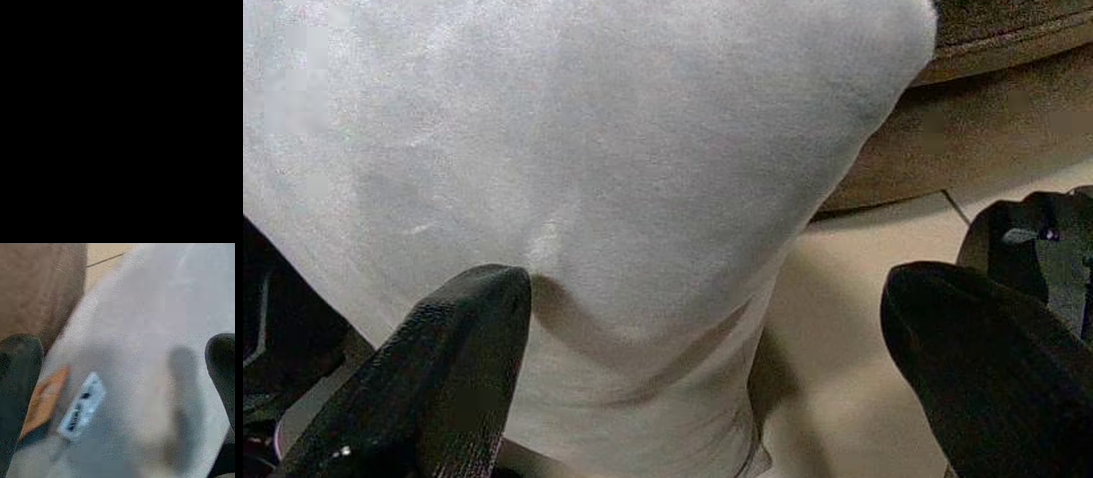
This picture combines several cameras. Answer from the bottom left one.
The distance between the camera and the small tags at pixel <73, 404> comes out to 11.0 centimeters.
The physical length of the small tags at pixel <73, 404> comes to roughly 2.8 centimeters.
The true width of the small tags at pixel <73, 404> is 1.1 centimeters.
